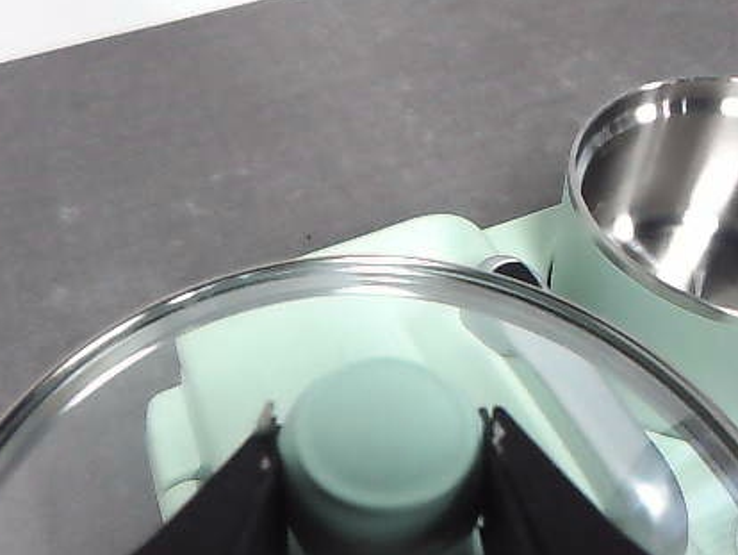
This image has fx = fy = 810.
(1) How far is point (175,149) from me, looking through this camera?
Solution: about 590 mm
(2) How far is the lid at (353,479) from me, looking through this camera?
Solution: about 107 mm
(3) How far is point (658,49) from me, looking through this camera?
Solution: about 654 mm
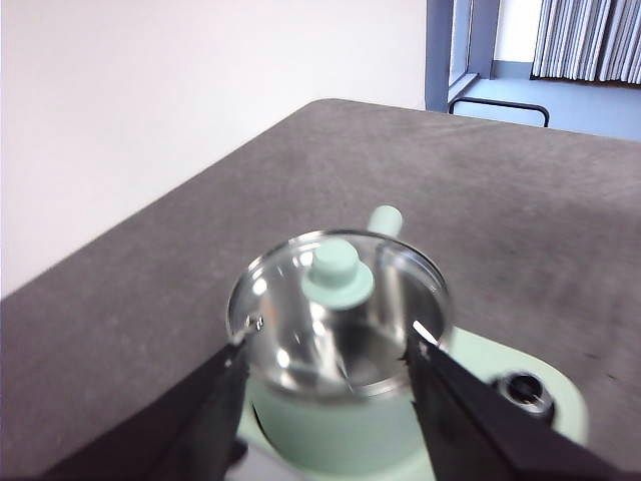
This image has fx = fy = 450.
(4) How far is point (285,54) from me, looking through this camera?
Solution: about 924 mm
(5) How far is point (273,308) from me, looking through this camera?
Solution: about 342 mm
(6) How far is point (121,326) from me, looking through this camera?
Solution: about 521 mm
